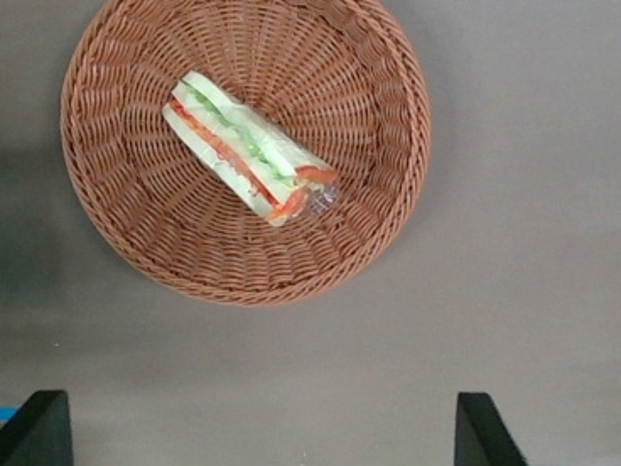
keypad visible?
no
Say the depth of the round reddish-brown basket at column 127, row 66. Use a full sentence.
The camera is separated from the round reddish-brown basket at column 127, row 66 by 0.532m.
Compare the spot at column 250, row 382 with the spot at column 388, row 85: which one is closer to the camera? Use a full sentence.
In the comparison between the spot at column 250, row 382 and the spot at column 388, row 85, the closer to the camera is the spot at column 388, row 85.
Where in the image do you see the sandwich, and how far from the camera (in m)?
column 252, row 149, 0.475m
